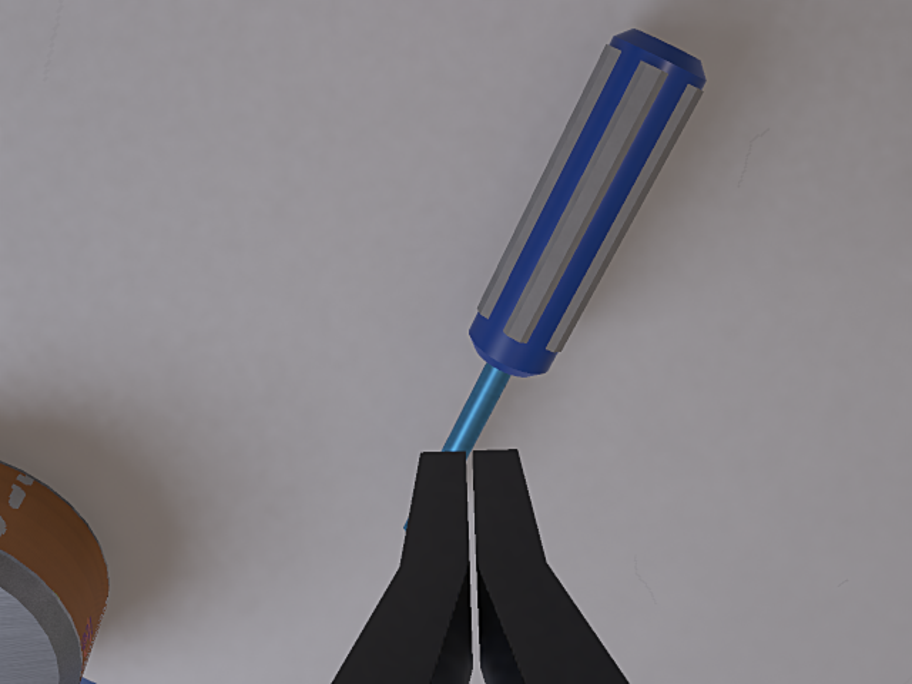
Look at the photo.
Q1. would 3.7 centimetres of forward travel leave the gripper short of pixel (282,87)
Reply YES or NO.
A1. YES

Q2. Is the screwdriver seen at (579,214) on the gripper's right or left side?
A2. Right

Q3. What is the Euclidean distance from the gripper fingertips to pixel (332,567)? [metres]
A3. 0.116 metres

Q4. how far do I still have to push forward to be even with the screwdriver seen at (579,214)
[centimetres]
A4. 5.9 centimetres

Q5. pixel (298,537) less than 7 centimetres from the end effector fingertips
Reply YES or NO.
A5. NO

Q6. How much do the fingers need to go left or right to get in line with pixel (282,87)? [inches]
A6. Left: 1.5 inches

